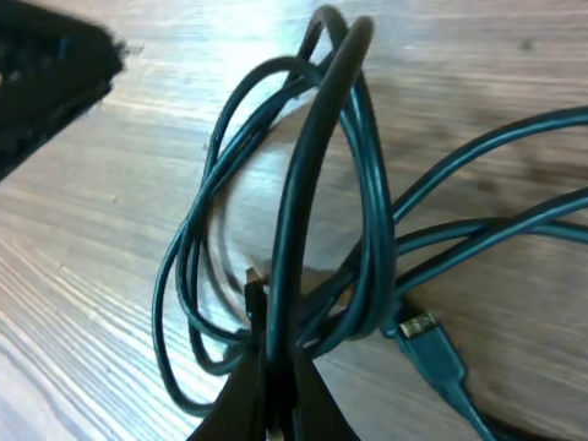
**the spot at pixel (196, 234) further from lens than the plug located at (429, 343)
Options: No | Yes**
Yes

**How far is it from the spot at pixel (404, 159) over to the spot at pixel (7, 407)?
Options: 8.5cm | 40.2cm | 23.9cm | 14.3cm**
40.2cm

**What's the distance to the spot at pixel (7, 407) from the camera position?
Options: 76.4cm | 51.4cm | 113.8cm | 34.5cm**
34.5cm

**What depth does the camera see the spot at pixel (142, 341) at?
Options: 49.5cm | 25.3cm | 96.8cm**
25.3cm

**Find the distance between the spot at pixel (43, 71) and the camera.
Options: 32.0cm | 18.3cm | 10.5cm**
10.5cm

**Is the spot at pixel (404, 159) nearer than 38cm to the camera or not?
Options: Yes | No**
Yes

